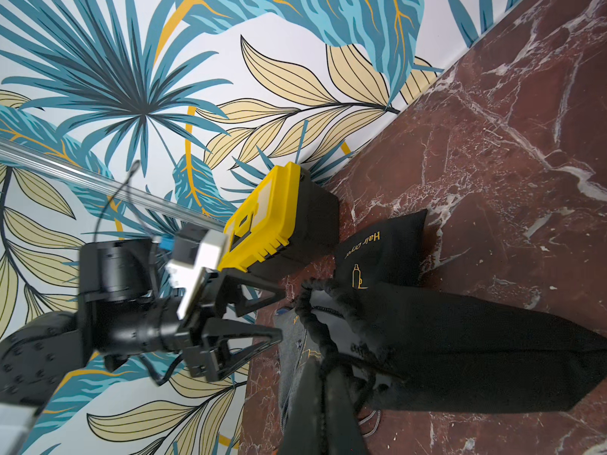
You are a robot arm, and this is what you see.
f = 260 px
Estimate depth: the spot at [402, 260].
roughly 35.9 cm

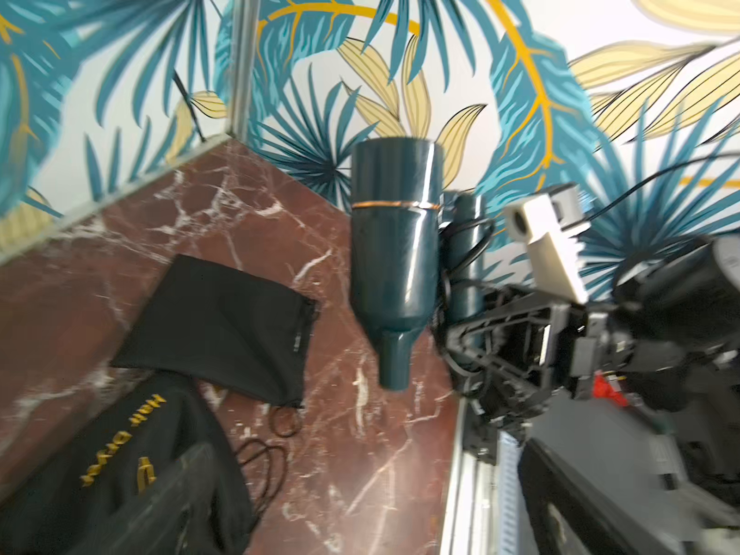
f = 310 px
Estimate depth: the spot at [13, 169].
roughly 40.9 cm

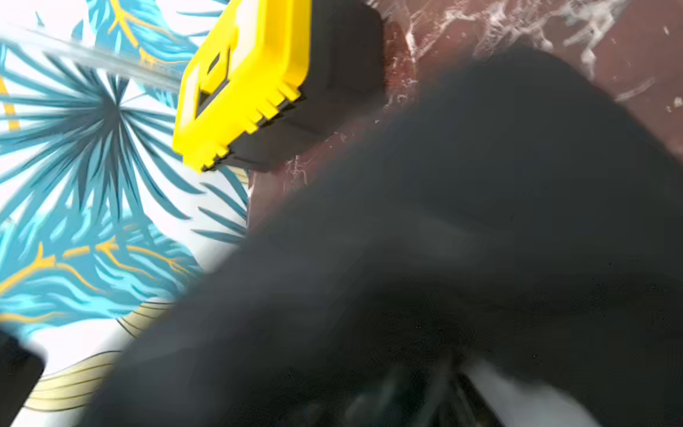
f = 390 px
Estimate depth: the spot at [366, 9].
roughly 50.6 cm

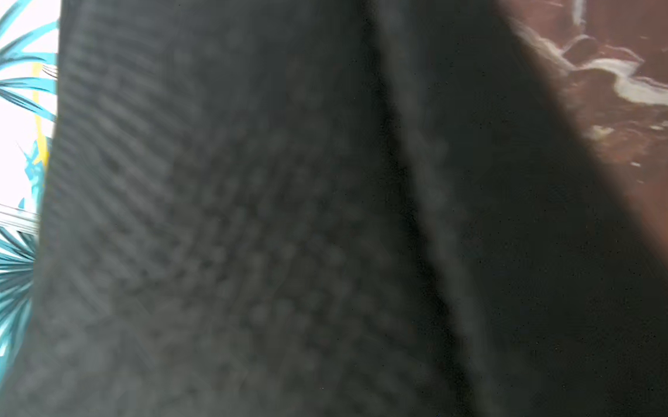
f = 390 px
Estimate depth: the spot at [626, 111].
roughly 30.2 cm

